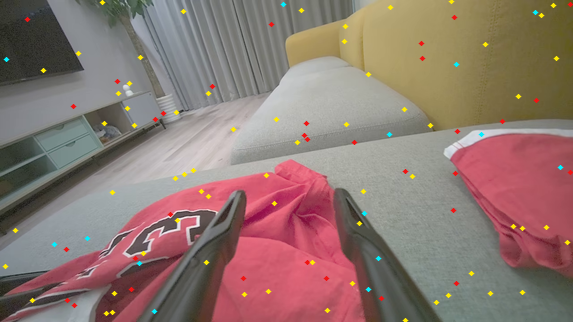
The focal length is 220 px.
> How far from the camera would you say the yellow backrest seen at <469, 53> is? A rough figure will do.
about 437 millimeters
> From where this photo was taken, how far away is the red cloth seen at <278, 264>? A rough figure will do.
about 163 millimeters
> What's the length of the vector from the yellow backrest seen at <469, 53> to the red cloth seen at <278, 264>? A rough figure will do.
about 569 millimeters
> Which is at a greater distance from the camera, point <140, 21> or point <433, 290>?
point <140, 21>
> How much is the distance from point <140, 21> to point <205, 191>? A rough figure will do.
about 4213 millimeters
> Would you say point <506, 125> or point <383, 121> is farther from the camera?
point <383, 121>
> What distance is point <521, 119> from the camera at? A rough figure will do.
about 426 millimeters
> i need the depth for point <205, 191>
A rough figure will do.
about 256 millimeters
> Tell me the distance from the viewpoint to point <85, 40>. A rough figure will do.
about 2303 millimeters
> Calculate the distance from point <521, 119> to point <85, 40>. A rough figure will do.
about 3580 millimeters
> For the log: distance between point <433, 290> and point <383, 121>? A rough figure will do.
about 500 millimeters
